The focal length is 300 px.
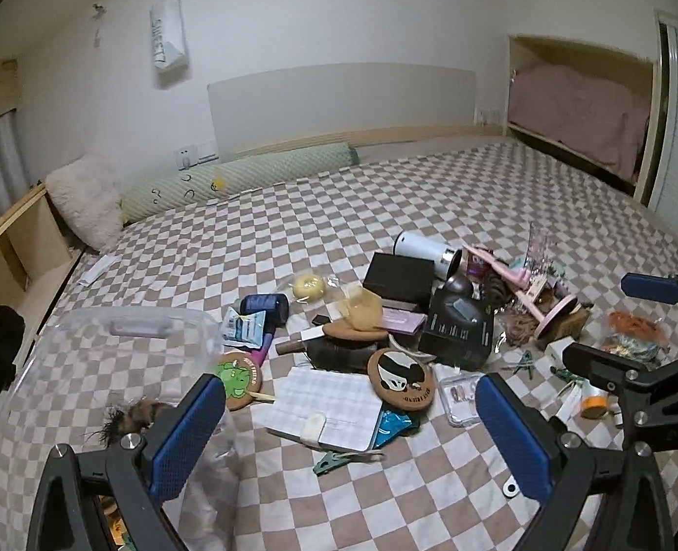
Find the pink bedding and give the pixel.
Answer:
(580, 116)

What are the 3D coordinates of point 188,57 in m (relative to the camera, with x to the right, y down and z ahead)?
(-0.536, -0.782, 0.755)

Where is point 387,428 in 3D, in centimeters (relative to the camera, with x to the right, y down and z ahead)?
(5.8, 18.3, 32.4)

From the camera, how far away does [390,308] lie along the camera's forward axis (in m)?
0.501

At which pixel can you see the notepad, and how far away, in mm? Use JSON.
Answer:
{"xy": [327, 403], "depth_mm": 354}

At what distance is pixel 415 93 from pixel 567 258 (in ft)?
3.061

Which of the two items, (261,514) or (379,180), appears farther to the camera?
(379,180)

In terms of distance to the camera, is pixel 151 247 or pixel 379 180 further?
pixel 379 180

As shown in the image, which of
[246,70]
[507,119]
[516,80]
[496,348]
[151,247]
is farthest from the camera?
[507,119]

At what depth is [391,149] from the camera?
3.798 ft

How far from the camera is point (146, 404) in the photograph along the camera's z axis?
0.257 meters

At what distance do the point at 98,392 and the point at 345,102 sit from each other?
3.899 ft

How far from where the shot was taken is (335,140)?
1.129 m

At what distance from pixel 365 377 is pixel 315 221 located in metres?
0.494

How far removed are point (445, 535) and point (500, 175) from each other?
1.069 meters

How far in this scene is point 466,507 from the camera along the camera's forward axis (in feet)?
0.776

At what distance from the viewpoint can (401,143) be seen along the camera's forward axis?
1.200m

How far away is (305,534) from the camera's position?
234 millimetres

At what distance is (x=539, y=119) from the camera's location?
1058mm
